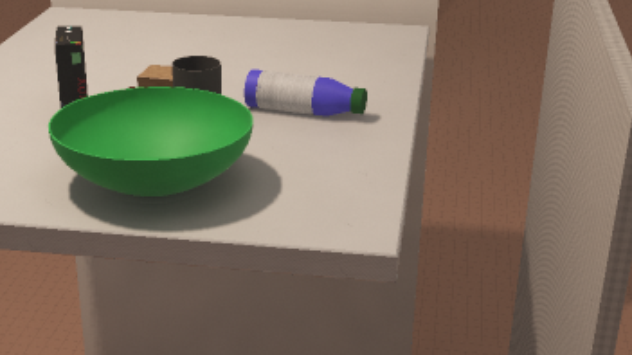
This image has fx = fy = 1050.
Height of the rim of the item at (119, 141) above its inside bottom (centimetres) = 6.0
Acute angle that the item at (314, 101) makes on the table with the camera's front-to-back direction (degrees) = 73
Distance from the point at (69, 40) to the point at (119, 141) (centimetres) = 14.9
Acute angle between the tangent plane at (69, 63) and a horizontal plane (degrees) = 90
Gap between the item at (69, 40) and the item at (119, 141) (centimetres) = 8.0
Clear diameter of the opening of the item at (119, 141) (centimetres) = 20.0
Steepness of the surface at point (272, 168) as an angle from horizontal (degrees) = 0
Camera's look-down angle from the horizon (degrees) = 24
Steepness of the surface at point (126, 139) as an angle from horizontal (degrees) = 36
